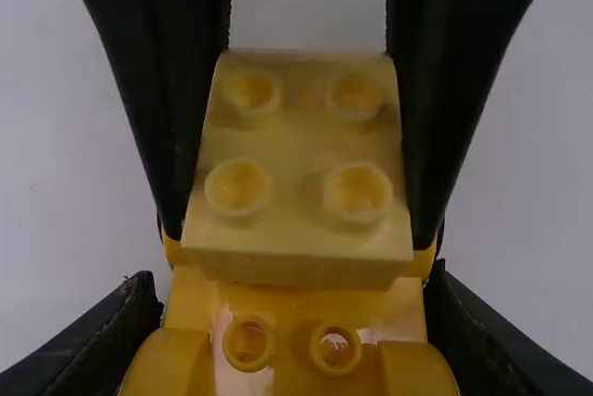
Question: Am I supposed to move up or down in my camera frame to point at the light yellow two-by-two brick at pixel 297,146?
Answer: Up.

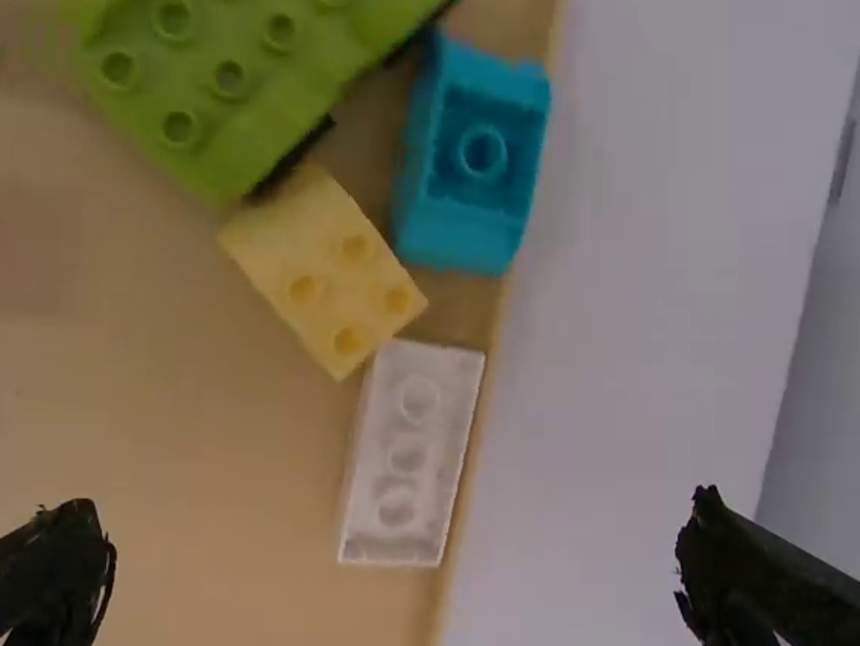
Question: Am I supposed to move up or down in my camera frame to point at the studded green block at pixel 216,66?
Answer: Up.

